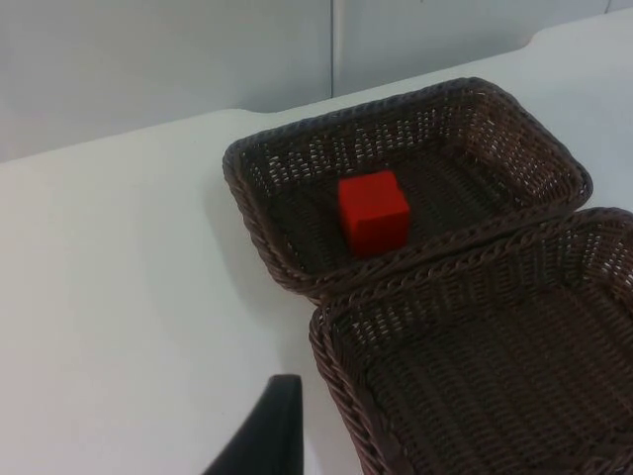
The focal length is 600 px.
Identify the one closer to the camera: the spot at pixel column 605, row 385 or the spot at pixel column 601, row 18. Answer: The spot at pixel column 605, row 385.
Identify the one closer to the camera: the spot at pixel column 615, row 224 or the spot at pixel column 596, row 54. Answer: The spot at pixel column 615, row 224.
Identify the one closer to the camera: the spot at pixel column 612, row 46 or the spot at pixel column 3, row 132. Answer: The spot at pixel column 3, row 132.
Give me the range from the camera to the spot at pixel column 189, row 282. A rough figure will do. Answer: The depth is 21in.
